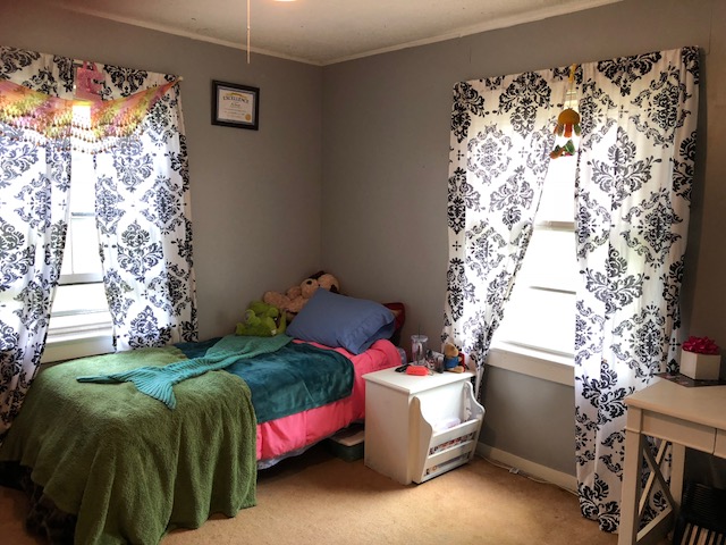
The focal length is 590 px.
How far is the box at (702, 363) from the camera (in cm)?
247.5
